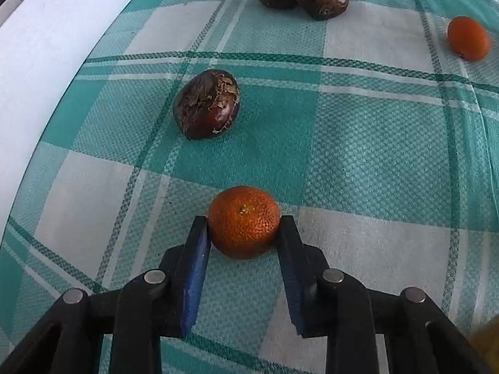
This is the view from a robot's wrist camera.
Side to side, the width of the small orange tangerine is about 30 mm.
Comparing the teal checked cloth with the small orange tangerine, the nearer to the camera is the small orange tangerine.
